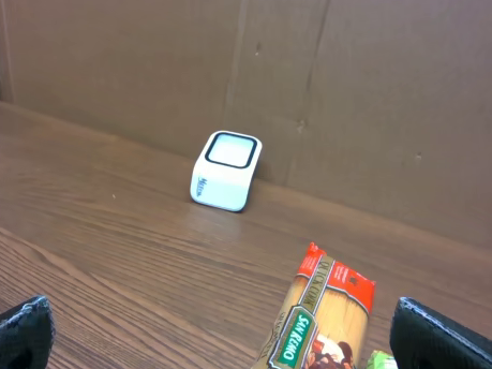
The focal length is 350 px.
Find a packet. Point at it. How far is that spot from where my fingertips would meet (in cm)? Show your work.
Where the fingertips would meet: pixel (220, 316), depth ≈ 9.5 cm
Packet: pixel (313, 344), depth ≈ 27.6 cm
Ahead = object depth - fingertip depth = 27.6 - 9.5 = 18.1 cm
Right of the fingertips ≈ 7.4 cm
Down from the fingertips ≈ 9.0 cm
Distance = sqrt(ahead^2 + right^2 + down^2) = sqrt(18.1^2 + 7.4^2 + 9.0^2) = 21.5 cm
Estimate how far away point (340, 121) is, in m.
0.562
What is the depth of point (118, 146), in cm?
71.8
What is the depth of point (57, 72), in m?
0.803
